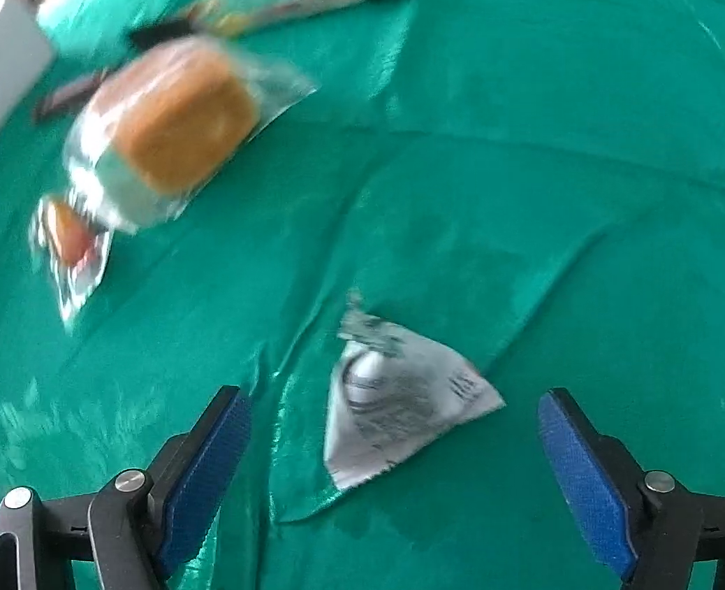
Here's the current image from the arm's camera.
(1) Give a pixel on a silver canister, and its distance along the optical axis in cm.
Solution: Not in this picture
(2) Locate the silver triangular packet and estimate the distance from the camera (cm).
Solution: (397, 402), 13.4 centimeters
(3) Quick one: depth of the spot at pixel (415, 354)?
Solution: ~13.9 centimeters
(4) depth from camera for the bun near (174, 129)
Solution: ~16.5 centimeters
